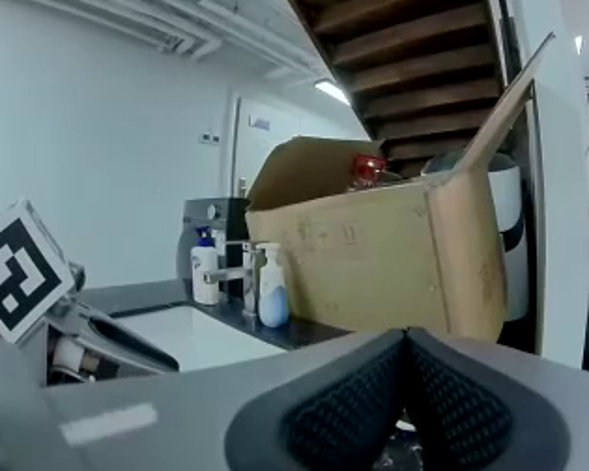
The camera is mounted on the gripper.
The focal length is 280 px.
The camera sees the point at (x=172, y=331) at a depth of 75 centimetres.
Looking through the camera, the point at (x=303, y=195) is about 86 centimetres away.
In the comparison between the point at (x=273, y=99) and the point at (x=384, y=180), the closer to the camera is the point at (x=384, y=180).
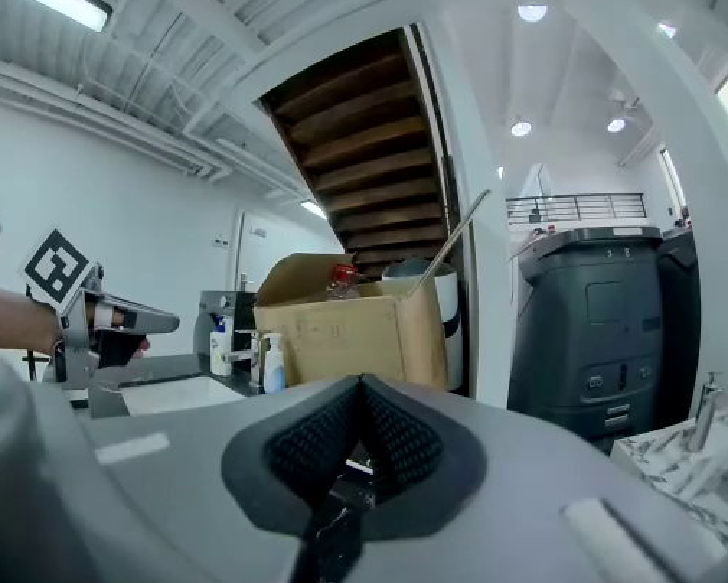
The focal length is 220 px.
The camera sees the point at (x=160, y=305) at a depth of 179 centimetres.
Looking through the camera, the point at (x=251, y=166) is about 206 centimetres away.
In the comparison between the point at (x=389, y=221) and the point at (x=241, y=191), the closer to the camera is the point at (x=389, y=221).
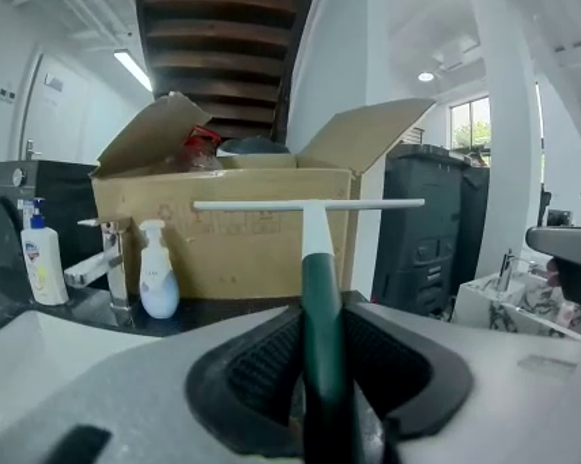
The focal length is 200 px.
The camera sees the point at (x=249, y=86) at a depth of 163 centimetres.
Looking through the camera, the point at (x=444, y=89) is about 387 centimetres away.
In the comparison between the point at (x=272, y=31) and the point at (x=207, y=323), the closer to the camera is the point at (x=207, y=323).
